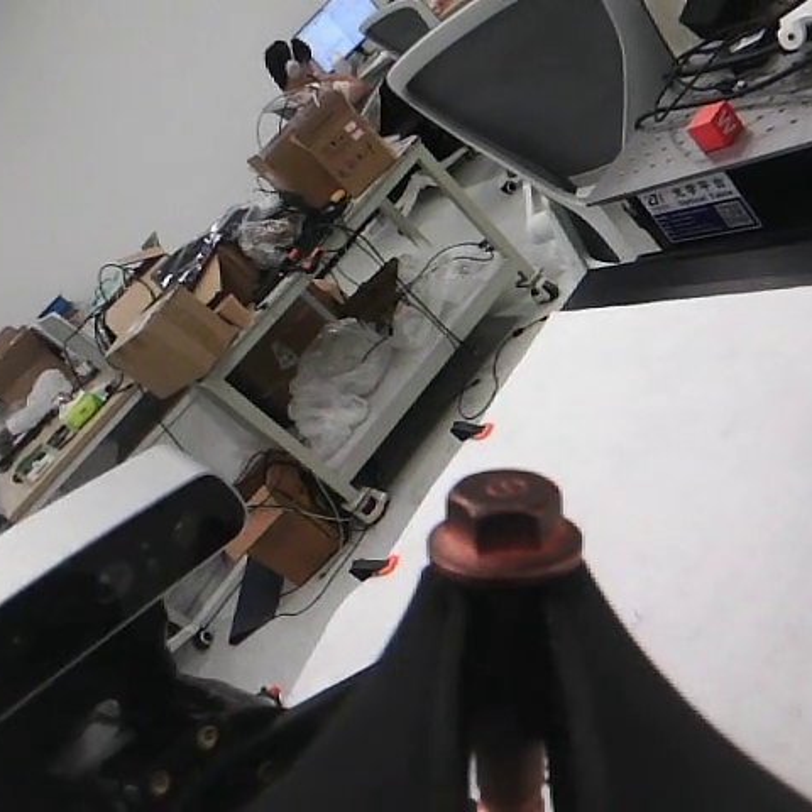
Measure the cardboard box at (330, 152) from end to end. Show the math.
Actual size ≈ 26.5 cm
Edge pixels: (293, 190), (364, 119)
Size in the image = √((364 − 293)² + (190 − 119)²) = 100 px
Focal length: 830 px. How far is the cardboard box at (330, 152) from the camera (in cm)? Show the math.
Distance from the camera = focal length × actual size ÷ size in the image = 830 × 26.5 ÷ 100 = 219.9 cm
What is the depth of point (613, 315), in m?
0.81
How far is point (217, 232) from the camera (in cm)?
229.3
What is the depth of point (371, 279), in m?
2.57
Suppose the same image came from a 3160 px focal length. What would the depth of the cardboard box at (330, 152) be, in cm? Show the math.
Distance from the camera = focal length × actual size ÷ size in the image = 3160 × 26.5 ÷ 100 = 837.4 cm
